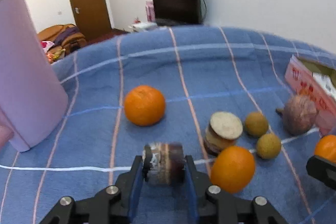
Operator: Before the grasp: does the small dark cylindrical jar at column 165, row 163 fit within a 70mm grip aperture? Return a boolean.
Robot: true
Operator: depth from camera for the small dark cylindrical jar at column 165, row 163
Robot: 10.5cm
